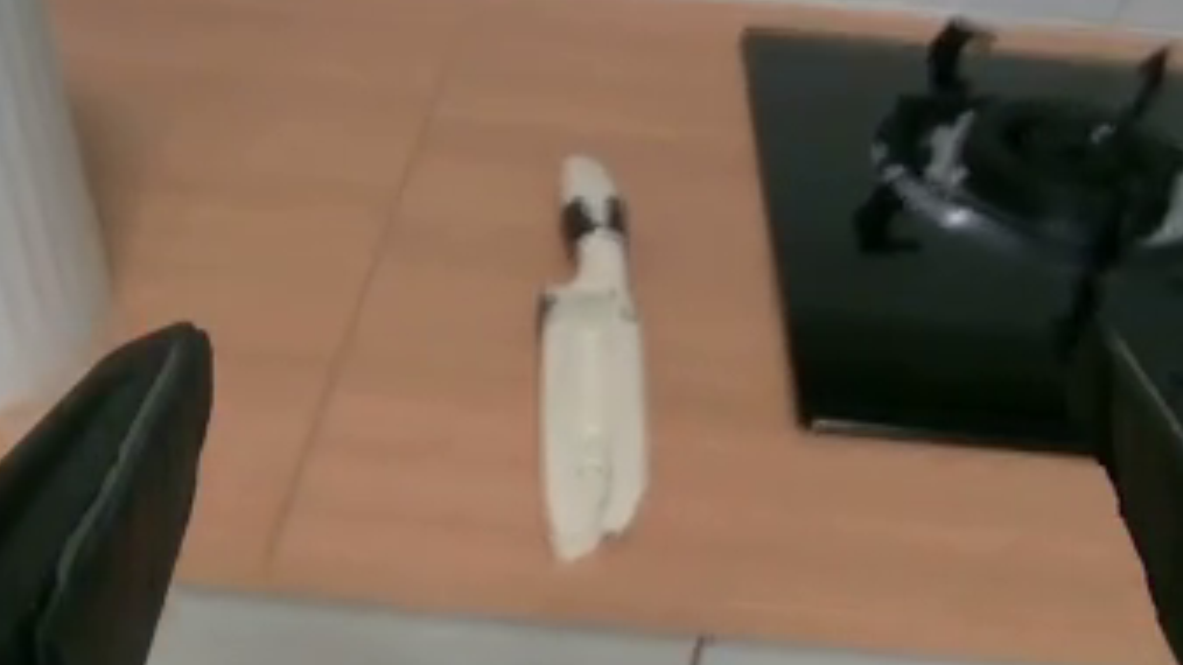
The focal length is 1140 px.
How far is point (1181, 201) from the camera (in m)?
0.632
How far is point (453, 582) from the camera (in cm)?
40.4
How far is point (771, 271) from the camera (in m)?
0.571
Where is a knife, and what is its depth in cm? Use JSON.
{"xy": [586, 313], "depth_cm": 50.7}
